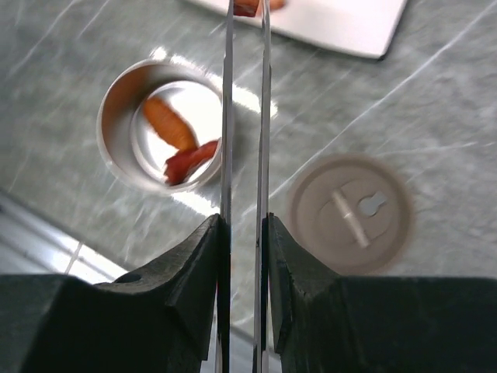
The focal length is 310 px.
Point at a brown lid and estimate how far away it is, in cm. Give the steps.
Position in the image: (351, 211)
Edges: (302, 172), (400, 250)
Apparent span = √((400 - 302)² + (250 - 172)²) = 125 px
True span ≈ 11.0 cm
Distance = focal length × true span / apparent span = 310 × 11.0 / 125 = 27.3 cm
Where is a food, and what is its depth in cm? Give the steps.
Position in the image: (185, 161)
Edges: (167, 177), (210, 141)
Apparent span = √((210 - 167)² + (177 - 141)²) = 56 px
True span ≈ 5.1 cm
Distance = focal length × true span / apparent span = 310 × 5.1 / 56 = 28.2 cm
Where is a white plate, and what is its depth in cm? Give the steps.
Position in the image: (358, 27)
Edges: (272, 29), (394, 29)
Apparent span = 394 - 272 = 122 px
True span ≈ 10.5 cm
Distance = focal length × true span / apparent span = 310 × 10.5 / 122 = 26.7 cm
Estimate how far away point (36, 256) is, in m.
0.331
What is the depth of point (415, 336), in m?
0.030
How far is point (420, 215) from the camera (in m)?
0.282
